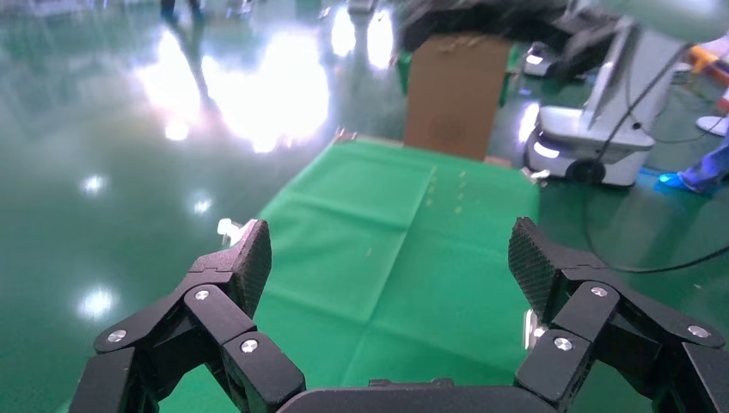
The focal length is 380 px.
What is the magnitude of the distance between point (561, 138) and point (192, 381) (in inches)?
82.68

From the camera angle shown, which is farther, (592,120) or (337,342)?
(592,120)

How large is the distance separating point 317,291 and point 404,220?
26.7 cm

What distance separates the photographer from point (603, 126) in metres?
2.016

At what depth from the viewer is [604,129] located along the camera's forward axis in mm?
2023

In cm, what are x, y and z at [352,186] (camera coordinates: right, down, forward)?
(-3.2, -5.9, 89.8)

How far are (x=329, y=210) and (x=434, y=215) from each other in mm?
237

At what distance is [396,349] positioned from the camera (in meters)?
0.584

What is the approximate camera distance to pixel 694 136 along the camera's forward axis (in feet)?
8.769

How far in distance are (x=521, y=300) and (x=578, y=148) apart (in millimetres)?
1682

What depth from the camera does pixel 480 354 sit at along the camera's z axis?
0.592 meters

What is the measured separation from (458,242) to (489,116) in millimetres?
1011

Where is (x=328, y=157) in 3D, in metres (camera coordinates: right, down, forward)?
(-0.096, -0.139, 0.983)

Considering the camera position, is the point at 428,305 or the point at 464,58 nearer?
the point at 428,305

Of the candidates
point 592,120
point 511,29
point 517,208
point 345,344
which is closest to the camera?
point 511,29

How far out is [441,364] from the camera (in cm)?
57.2

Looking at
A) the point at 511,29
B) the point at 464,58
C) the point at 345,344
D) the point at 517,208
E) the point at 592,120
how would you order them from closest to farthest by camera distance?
the point at 511,29, the point at 345,344, the point at 517,208, the point at 464,58, the point at 592,120

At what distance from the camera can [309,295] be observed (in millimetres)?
644

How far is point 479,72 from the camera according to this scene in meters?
1.513

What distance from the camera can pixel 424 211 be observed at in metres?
0.856

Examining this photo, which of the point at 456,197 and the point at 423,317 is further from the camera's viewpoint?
the point at 456,197

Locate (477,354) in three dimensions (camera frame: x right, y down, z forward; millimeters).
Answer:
(178, 228, 591)

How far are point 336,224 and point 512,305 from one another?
14.81 inches
